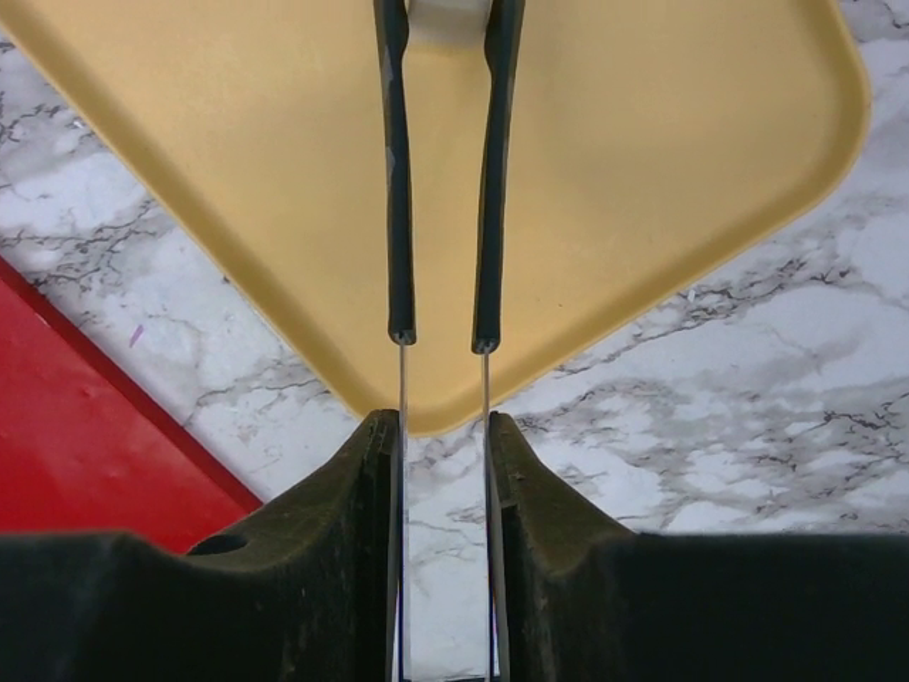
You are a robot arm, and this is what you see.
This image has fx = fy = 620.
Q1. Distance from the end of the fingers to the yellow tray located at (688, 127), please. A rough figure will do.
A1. 0.14 m

